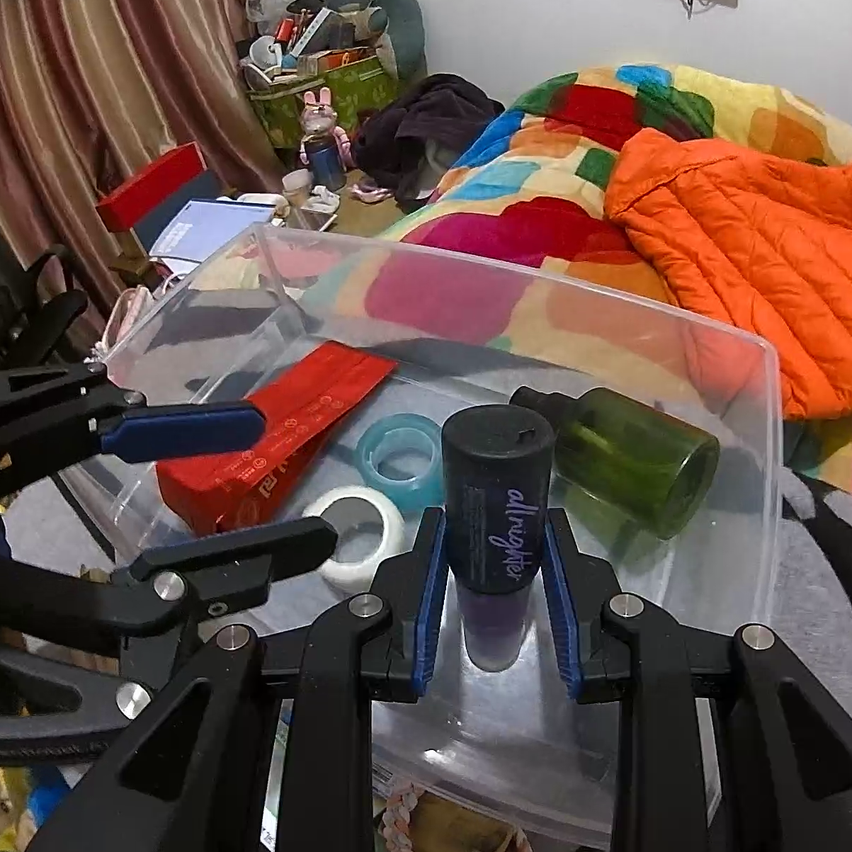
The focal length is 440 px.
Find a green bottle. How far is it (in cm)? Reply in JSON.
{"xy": [639, 462], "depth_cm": 14.4}
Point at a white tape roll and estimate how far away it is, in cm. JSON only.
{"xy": [355, 533], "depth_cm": 15.6}
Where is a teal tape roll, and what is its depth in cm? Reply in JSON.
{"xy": [398, 458], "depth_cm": 17.7}
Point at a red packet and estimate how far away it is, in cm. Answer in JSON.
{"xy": [285, 428], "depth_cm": 18.4}
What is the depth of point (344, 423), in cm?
20.6
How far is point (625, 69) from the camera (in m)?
0.572
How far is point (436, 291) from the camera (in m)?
0.184
